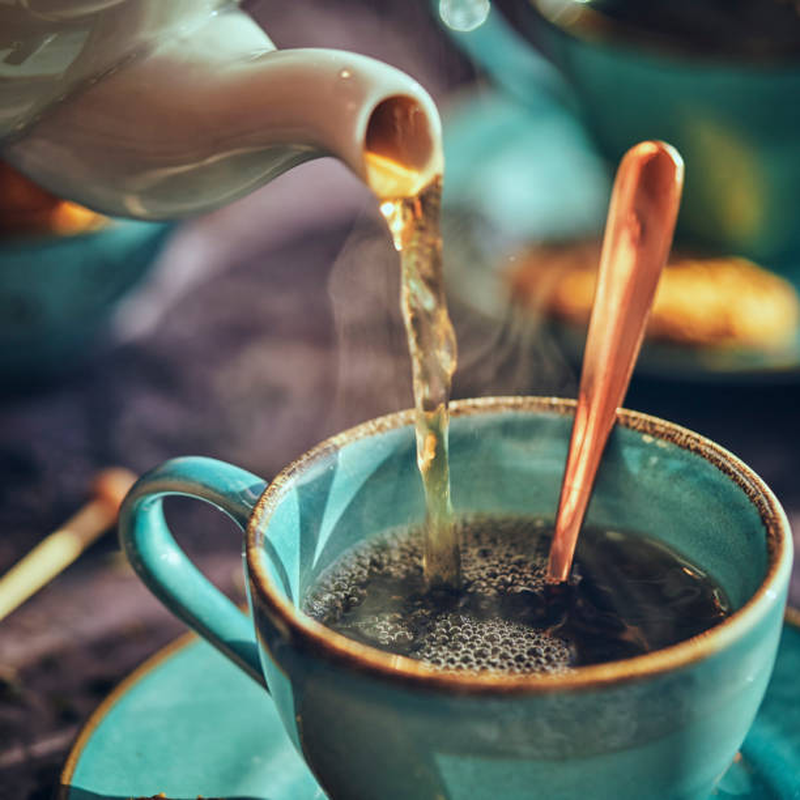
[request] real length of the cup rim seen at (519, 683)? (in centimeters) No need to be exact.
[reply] I'd guess 8 centimeters.
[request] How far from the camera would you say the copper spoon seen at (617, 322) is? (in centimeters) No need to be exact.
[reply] Looks like 31 centimeters.
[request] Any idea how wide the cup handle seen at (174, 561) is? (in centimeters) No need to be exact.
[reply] Something like 2 centimeters.
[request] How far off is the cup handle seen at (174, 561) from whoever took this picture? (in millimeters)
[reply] Somewhere near 322 millimeters.
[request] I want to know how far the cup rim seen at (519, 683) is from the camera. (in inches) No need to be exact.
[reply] I'd say 10 inches.
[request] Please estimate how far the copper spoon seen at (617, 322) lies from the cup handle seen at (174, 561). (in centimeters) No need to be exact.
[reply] They're about 9 centimeters apart.
